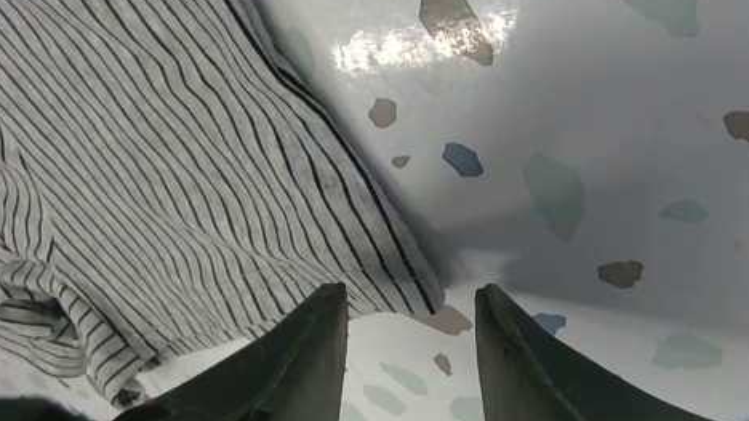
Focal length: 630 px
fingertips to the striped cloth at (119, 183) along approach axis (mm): 55
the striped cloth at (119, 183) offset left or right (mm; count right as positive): -94
